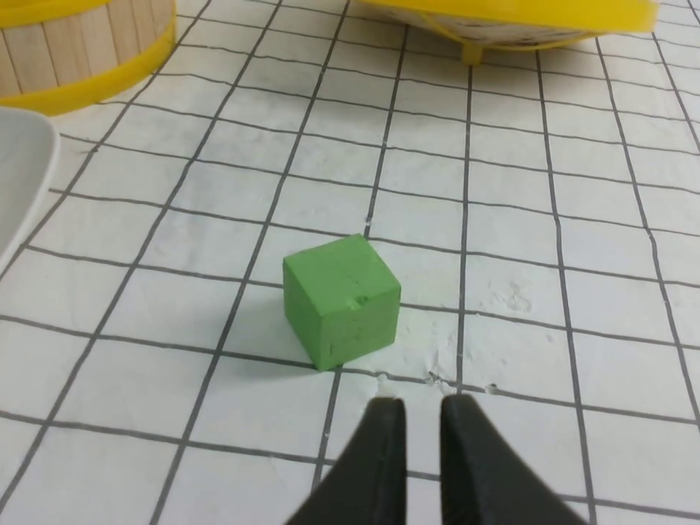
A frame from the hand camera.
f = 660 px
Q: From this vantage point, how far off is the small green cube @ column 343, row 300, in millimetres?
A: ~240 mm.
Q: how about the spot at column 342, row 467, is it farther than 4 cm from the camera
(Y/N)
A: Y.
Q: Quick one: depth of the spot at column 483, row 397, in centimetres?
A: ~25.5 cm.
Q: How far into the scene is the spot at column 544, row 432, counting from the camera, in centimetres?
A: ~24.6 cm.
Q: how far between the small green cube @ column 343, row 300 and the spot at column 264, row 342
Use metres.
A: ~0.047 m.
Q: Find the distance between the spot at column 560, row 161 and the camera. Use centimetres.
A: ~37.3 cm.
